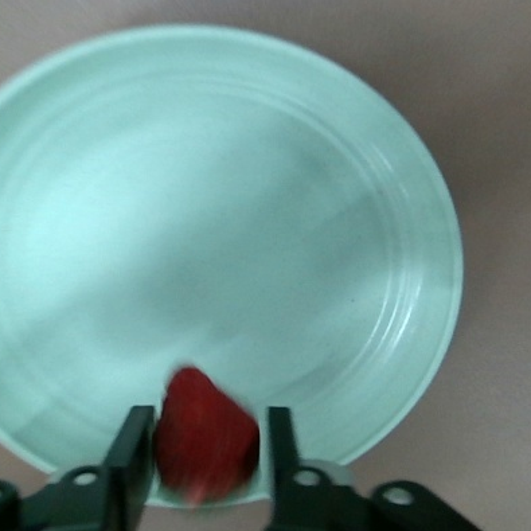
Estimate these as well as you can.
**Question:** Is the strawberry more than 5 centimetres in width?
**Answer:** no

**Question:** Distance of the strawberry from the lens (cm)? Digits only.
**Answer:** 14.1

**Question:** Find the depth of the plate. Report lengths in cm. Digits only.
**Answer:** 19.7

